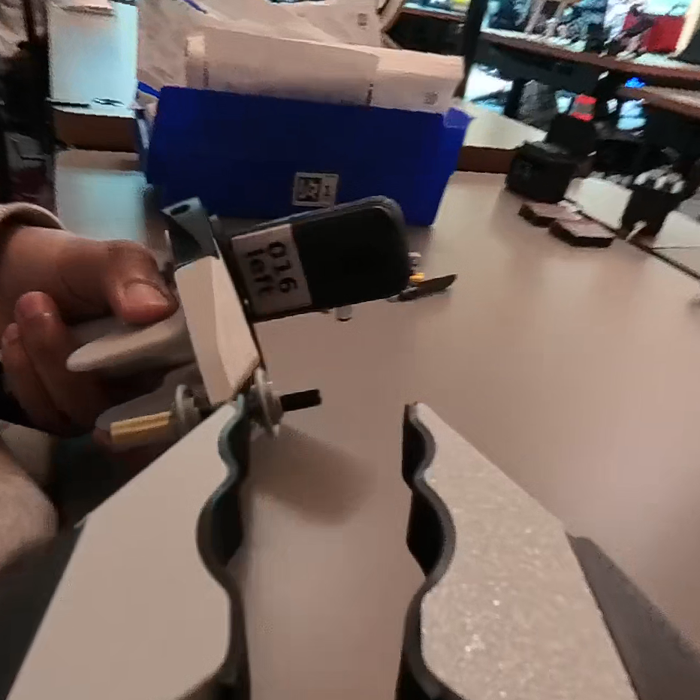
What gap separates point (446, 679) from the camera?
6.5cm

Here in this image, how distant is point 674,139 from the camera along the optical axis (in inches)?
90.85

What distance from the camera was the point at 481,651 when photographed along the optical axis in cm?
6.9

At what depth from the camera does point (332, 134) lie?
1.867ft

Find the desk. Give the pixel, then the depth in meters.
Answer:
(583, 402), 0.386 meters

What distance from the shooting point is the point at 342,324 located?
432 millimetres

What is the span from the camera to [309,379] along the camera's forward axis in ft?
1.185

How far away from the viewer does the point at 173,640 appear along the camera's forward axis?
6.9 centimetres

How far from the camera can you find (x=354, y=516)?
0.861ft
